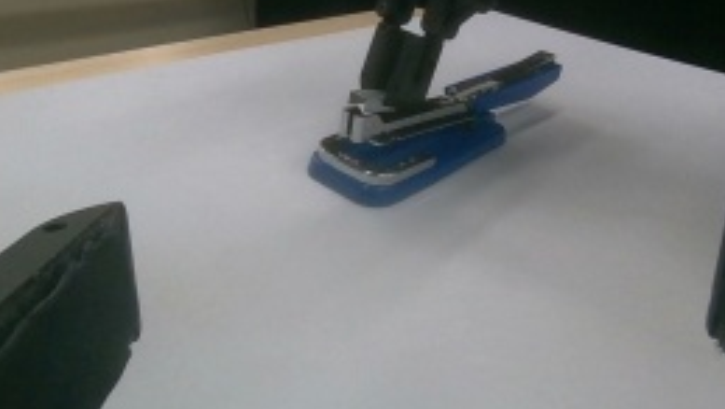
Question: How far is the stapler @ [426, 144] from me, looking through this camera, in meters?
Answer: ~0.345 meters.

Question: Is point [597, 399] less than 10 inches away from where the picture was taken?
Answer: Yes.

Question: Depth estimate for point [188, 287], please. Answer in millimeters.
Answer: ~245 millimeters.

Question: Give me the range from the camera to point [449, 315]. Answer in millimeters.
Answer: ~248 millimeters.

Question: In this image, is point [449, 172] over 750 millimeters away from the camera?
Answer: No.

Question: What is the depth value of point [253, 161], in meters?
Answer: ~0.340 meters.

